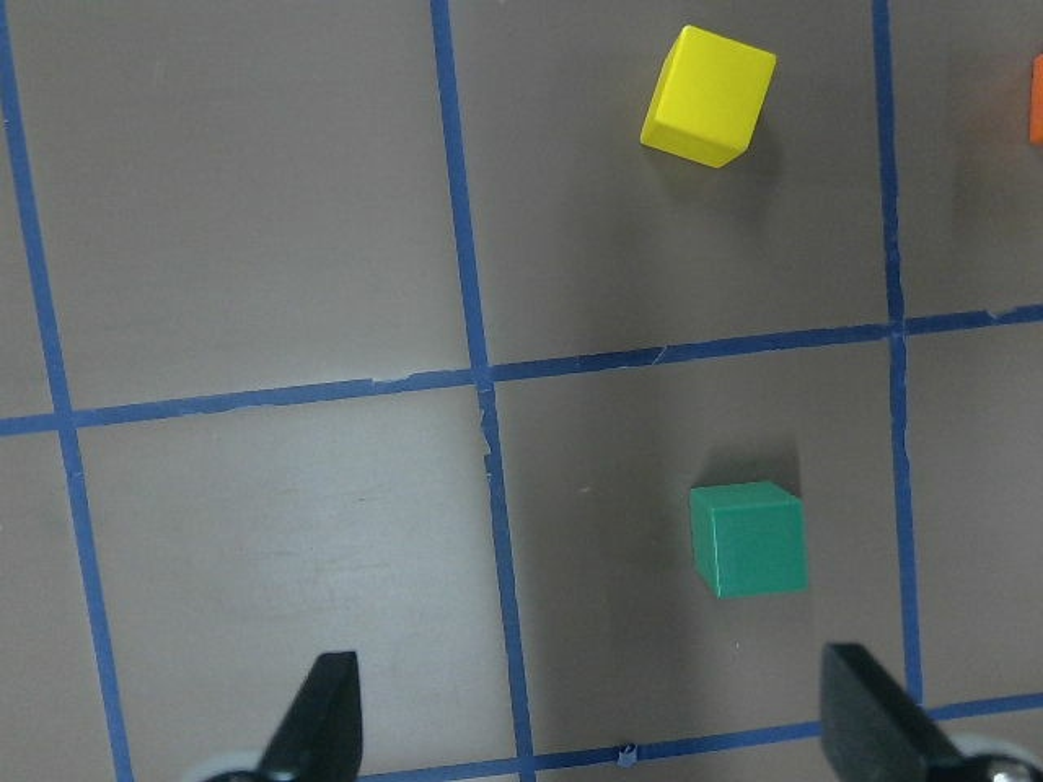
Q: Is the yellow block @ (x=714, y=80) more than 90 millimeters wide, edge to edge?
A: Nope.
